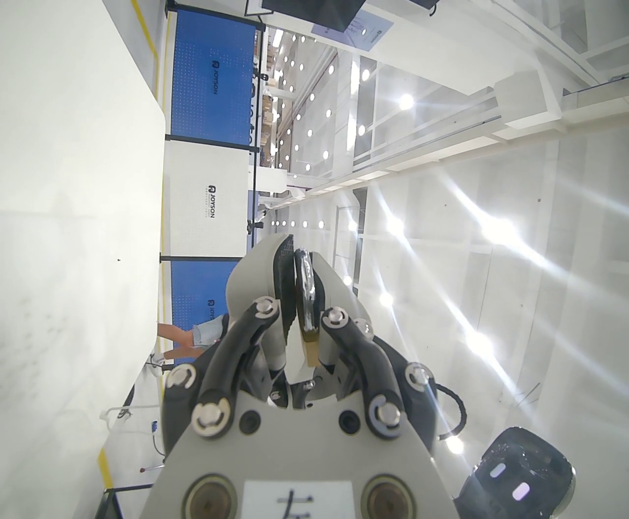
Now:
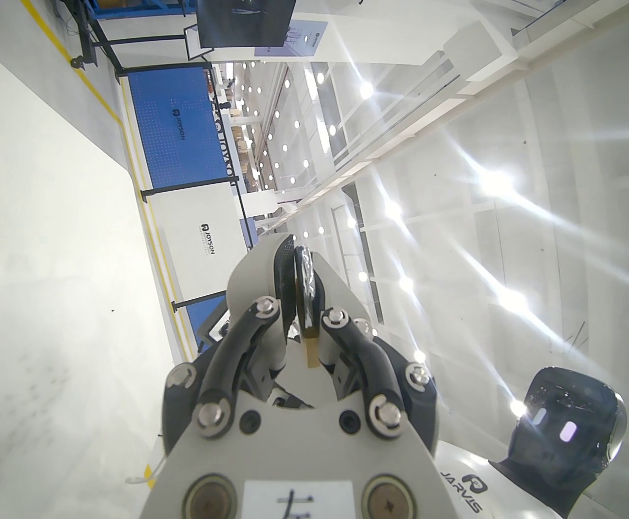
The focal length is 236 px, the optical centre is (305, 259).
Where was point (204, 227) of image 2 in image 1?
[211, 188]
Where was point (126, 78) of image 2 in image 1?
[174, 14]
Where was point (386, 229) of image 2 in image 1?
[383, 242]
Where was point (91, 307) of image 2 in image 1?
[100, 254]
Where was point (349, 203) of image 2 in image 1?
[355, 206]
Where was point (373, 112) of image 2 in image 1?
[406, 125]
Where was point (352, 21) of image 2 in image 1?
[416, 30]
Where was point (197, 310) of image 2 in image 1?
[182, 268]
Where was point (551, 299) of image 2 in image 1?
[515, 353]
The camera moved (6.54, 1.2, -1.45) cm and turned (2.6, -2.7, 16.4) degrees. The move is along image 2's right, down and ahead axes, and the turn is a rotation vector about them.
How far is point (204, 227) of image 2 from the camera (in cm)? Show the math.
In image 1: (211, 188)
Lens distortion: small
Without the rotation = (211, 188) rotated by (-2.6, 2.7, -16.4) degrees = (210, 227)
Parallax in x = 210 - 204 = 6 px, too small to triangulate
Depth ~ 297.6 cm
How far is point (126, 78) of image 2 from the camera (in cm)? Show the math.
In image 1: (174, 14)
Lens distortion: too large to triangulate
Depth ~ 257.5 cm
